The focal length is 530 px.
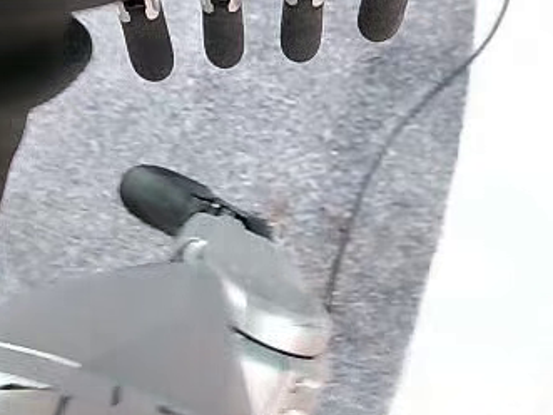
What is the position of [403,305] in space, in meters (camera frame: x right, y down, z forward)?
(0.160, 0.122, 0.681)

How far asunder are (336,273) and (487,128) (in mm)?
287

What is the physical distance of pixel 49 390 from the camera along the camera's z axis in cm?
13.2

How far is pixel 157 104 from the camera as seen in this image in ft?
2.136

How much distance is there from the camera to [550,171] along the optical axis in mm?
731

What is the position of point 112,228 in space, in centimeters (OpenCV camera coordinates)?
(-19.8, 2.6, 63.5)

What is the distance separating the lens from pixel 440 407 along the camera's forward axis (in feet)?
2.251

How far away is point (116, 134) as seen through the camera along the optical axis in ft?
2.101

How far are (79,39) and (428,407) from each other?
70.6cm

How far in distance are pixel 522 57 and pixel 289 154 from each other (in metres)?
0.360

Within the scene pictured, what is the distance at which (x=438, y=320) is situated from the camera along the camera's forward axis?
2.261 feet

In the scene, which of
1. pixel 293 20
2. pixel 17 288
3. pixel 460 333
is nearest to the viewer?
pixel 293 20

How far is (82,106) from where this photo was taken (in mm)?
636

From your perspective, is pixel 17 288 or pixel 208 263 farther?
pixel 17 288

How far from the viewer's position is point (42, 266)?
617mm

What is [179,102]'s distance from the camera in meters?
0.656

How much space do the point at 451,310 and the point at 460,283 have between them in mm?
36

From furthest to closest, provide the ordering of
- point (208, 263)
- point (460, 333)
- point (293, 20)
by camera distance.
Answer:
point (460, 333) > point (208, 263) > point (293, 20)

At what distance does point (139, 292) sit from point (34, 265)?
18.62 inches

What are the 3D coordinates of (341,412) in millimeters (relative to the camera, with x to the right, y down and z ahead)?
(79, 247, 663)

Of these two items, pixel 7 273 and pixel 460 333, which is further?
pixel 460 333

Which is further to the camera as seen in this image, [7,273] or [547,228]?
[547,228]

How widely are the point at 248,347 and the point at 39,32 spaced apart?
0.238m
